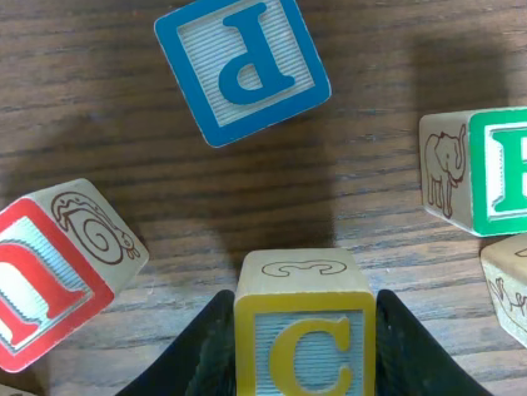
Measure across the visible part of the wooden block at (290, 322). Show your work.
Actual size ~ 2.8 cm
Edge pixels: (235, 322), (374, 322)
Size in pixels = 374 - 235 = 139 px
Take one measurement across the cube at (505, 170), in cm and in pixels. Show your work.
Actual size ~ 2.9 cm
Edge pixels: (501, 109), (510, 232)
Size in pixels = sqrt((510 - 501)**2 + (232 - 109)**2) = 123 px
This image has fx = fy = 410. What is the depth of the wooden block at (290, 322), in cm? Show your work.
Distance = focal length * actual size / size in pixels = 410 * 2.8 / 139 = 8.3 cm
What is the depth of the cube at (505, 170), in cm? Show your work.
Distance = focal length * actual size / size in pixels = 410 * 2.9 / 123 = 9.7 cm
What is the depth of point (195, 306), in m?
0.122
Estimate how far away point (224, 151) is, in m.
0.118
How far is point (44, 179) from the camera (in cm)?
11.4
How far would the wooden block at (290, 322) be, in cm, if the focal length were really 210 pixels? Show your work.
Distance = focal length * actual size / size in pixels = 210 * 2.8 / 139 = 4.2 cm
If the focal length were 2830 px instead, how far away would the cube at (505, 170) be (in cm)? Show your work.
Distance = focal length * actual size / size in pixels = 2830 * 2.9 / 123 = 66.7 cm
